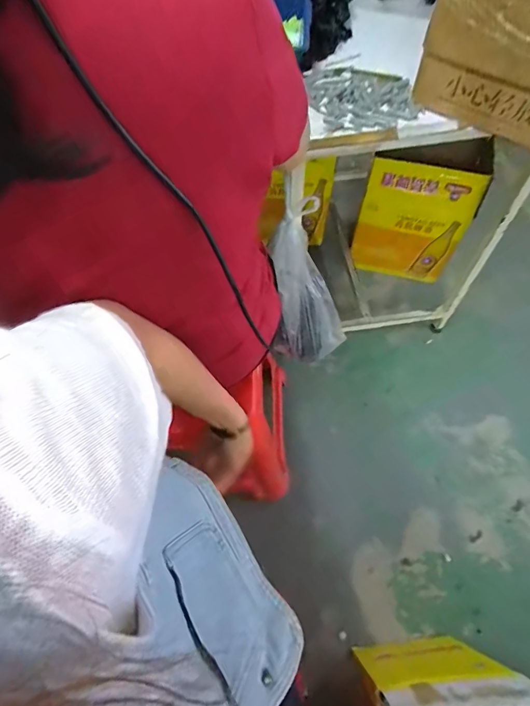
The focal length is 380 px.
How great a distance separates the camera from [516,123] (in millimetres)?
529

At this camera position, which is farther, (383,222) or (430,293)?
(430,293)

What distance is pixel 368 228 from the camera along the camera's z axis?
116.5 centimetres

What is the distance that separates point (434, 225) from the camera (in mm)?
1098

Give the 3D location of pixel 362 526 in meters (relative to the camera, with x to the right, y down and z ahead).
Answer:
(0.255, 0.452, 1.001)

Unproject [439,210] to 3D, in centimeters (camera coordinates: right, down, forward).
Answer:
(48.1, -39.4, 105.9)

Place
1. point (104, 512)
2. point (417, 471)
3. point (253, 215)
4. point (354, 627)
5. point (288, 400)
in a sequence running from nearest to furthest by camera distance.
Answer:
point (104, 512)
point (253, 215)
point (354, 627)
point (417, 471)
point (288, 400)

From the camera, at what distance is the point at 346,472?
109.1 cm

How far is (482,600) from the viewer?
94.9 centimetres

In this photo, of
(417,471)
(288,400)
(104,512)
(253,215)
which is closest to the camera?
(104,512)

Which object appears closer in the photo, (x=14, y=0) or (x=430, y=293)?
(x=14, y=0)

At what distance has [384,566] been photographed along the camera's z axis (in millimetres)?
940

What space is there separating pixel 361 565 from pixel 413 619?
0.552 ft

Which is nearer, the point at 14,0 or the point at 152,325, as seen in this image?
the point at 14,0

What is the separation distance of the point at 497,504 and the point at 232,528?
897 mm

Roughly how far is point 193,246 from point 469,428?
3.287 ft

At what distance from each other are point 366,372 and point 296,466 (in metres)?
0.362

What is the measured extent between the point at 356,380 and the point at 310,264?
0.521m

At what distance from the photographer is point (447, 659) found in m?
0.676

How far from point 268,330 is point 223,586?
335 millimetres

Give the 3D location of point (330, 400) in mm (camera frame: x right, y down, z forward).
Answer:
(203, 150, 1198)

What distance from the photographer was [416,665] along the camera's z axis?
680 mm

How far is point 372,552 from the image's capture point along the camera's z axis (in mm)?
956
